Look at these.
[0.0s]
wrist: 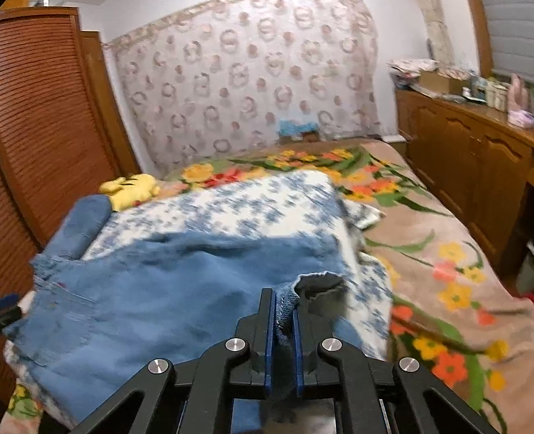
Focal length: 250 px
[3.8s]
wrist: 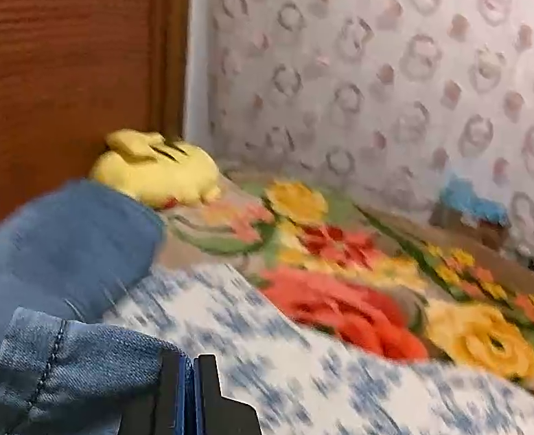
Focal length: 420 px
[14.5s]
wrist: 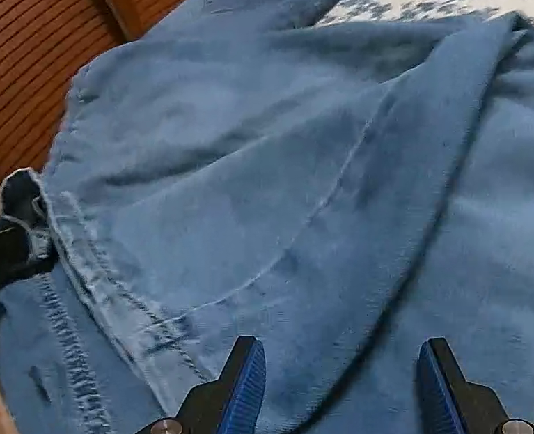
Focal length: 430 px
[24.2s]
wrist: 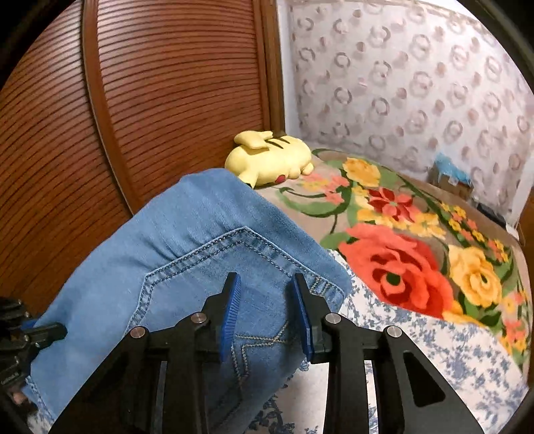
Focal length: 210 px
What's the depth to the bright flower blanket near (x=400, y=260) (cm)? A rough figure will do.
52 centimetres

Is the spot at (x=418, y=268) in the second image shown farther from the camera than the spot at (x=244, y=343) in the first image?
Yes

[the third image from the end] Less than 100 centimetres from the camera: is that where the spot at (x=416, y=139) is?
No

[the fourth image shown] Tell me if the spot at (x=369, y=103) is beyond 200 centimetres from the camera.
No

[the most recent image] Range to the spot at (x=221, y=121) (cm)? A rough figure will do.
72 centimetres

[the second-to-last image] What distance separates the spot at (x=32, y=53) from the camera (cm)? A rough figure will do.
74 centimetres

